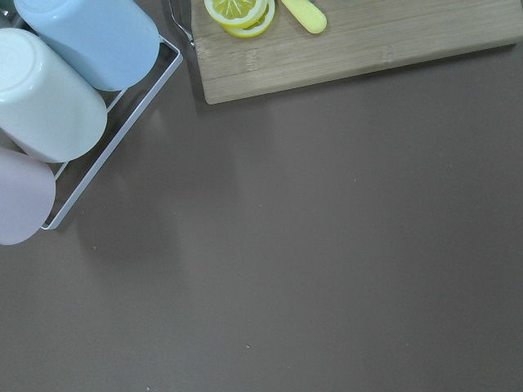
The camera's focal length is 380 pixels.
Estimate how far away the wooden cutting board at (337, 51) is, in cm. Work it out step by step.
Physical span ≈ 27.6 cm
Edge pixels: (197, 51), (469, 51)
Span in the image = 469 - 197 = 272 px
Depth = focal length * physical span / span in the image = 380 * 27.6 / 272 = 38.6 cm
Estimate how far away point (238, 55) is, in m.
0.383
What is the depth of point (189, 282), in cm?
39.2
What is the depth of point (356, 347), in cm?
38.4
